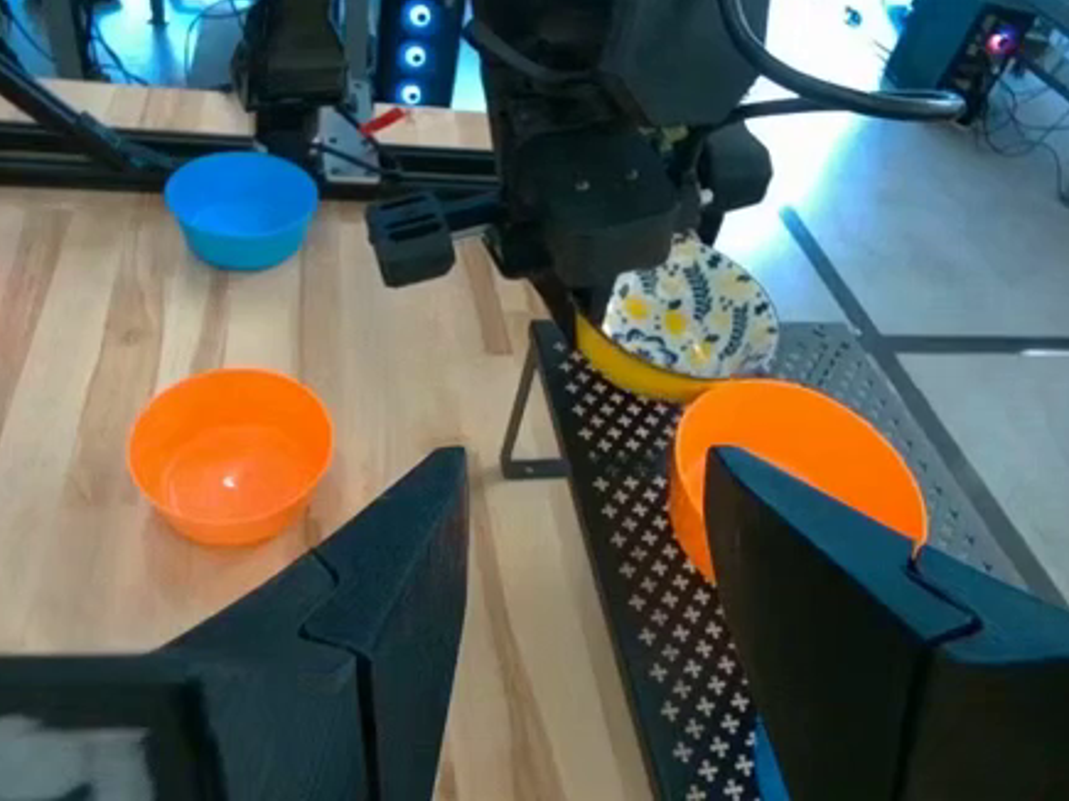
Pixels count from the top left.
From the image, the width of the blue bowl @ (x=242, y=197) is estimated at 110 mm.
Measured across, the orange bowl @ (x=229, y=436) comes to 116 mm.
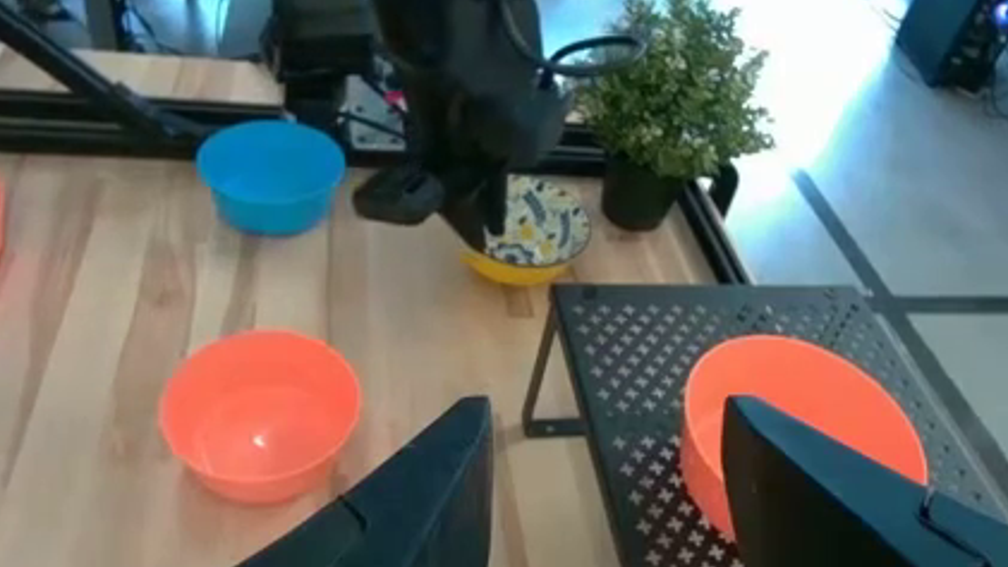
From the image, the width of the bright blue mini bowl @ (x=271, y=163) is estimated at 113 mm.
